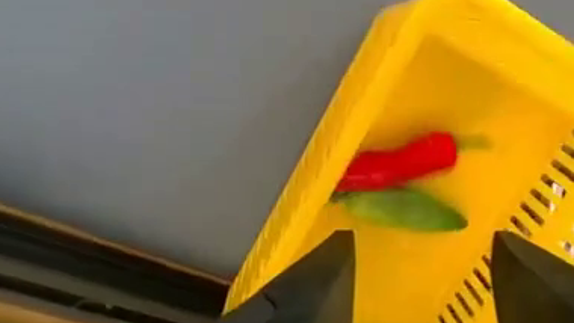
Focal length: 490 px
How far is the point at (x=11, y=233) located from the point at (x=440, y=53)? Give it in inches. 6.5 in
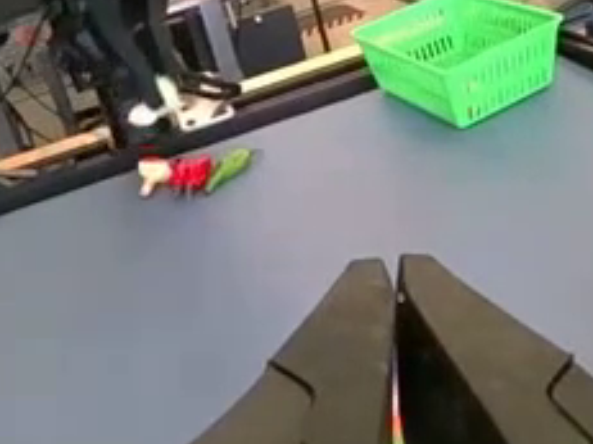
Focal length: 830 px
How far is the point at (x=127, y=283) located from the point at (x=383, y=301)? Give it in inches. 20.3 in
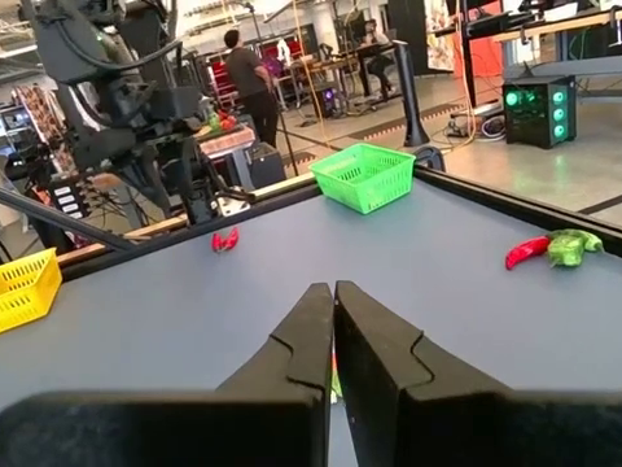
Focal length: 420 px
How far is the point at (x=410, y=256) located from the point at (x=401, y=221)? Give it in inches. 4.3 in
